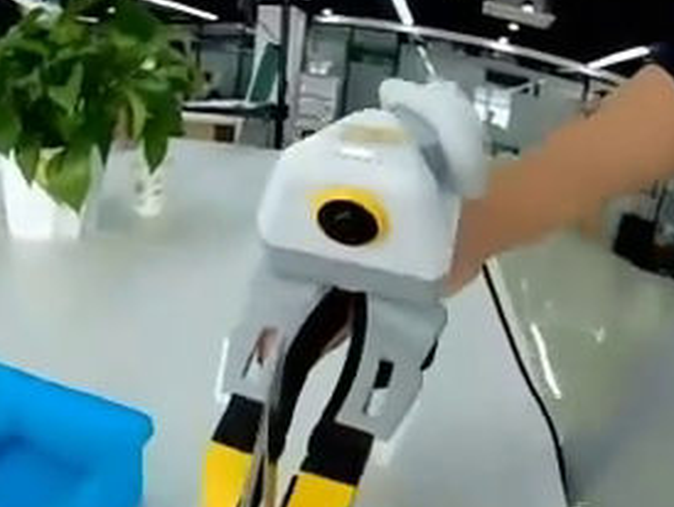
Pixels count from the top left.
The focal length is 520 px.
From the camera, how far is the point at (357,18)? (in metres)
Around 5.581 m.

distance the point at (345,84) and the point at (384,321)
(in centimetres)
The distance is about 585.8 cm.

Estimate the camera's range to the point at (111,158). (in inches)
Estimated at 49.8 in.

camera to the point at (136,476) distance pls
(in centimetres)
23.4 cm from the camera.

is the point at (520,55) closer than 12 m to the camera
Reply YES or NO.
YES

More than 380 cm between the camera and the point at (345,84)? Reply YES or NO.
YES

